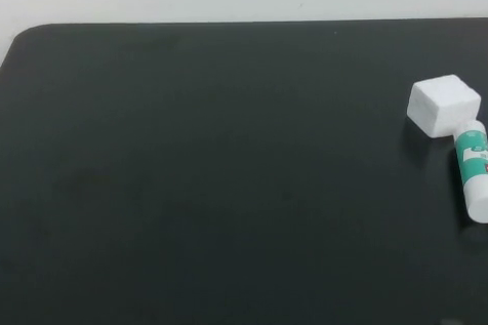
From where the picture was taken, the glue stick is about 38.3 cm away.
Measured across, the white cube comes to 4.3 cm.
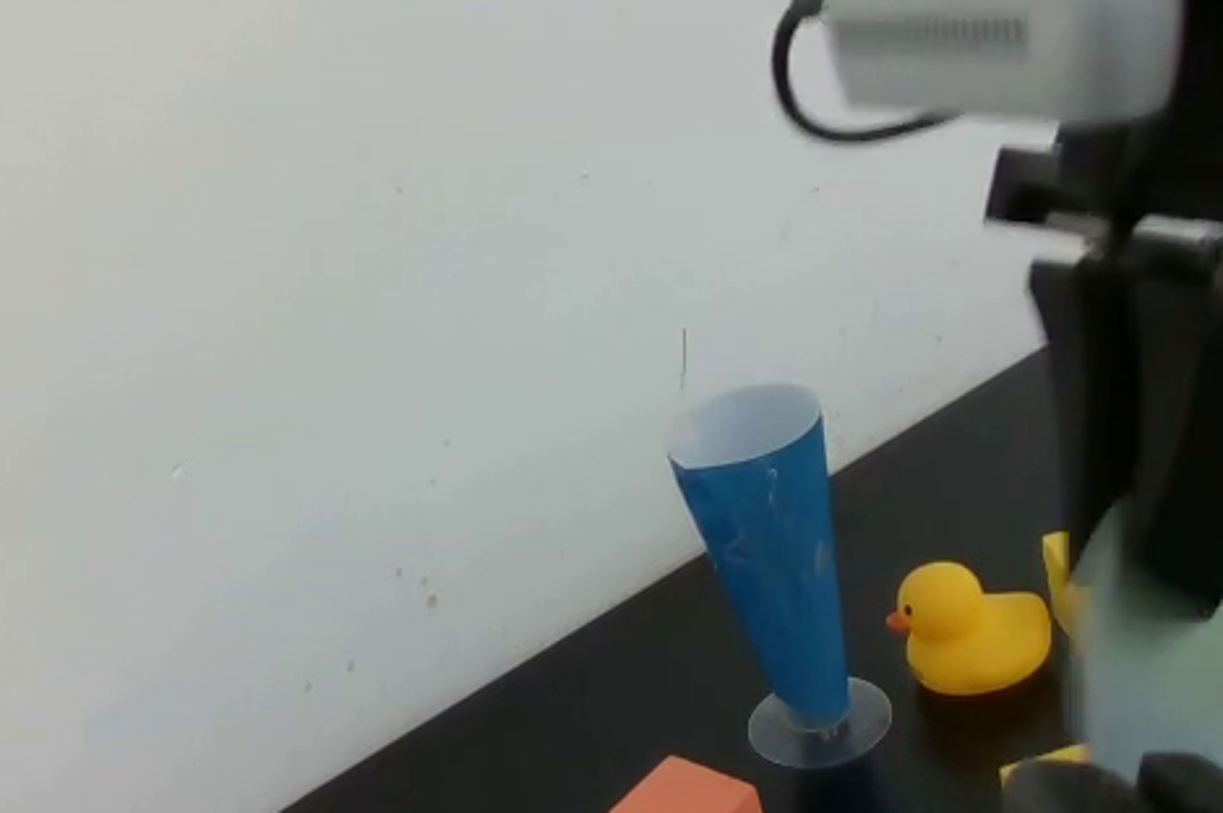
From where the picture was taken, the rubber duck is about 57.7 cm away.
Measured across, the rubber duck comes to 5.4 cm.
